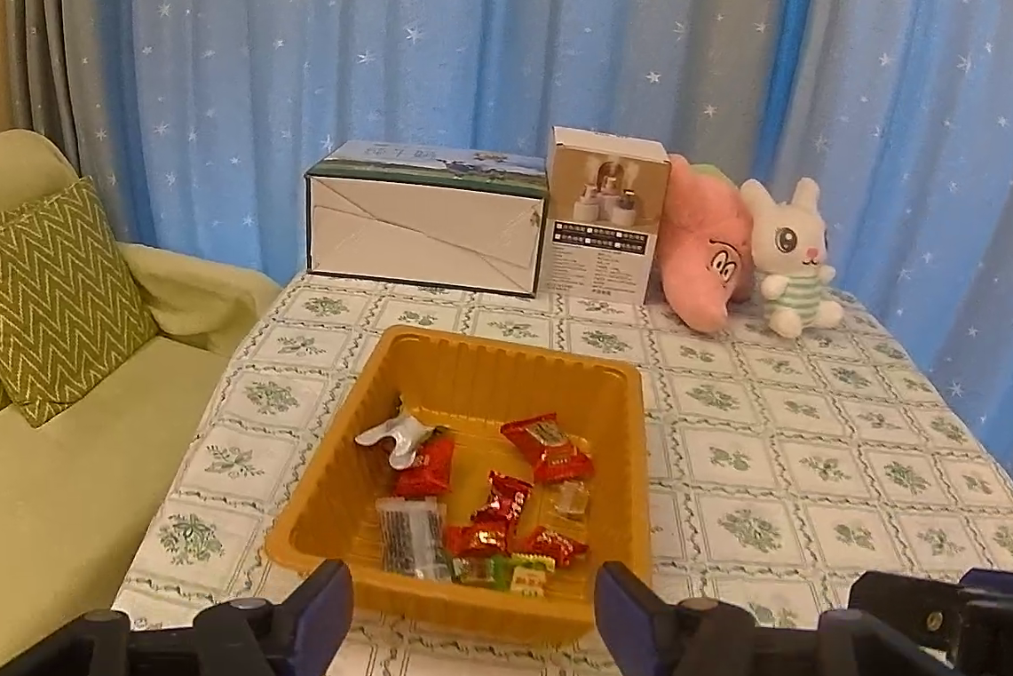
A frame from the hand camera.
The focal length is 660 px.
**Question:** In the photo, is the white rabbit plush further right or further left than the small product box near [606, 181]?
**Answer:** Right

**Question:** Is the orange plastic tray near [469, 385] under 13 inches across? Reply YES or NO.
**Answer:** YES

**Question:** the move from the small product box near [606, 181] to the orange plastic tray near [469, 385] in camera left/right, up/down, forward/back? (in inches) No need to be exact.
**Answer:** 6 inches to the left, 9 inches down and 6 inches back

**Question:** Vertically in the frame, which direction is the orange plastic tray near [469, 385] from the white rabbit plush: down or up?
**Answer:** Down

